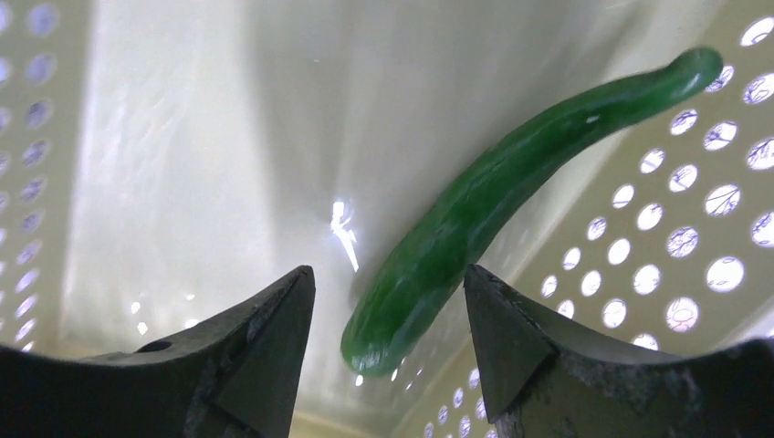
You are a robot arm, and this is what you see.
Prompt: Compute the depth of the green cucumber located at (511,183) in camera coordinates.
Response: Around 14.0 centimetres.

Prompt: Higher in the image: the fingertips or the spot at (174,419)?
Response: The fingertips.

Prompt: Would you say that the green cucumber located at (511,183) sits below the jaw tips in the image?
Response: No.

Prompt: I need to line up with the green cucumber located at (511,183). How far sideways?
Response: 4.4 centimetres to the right.

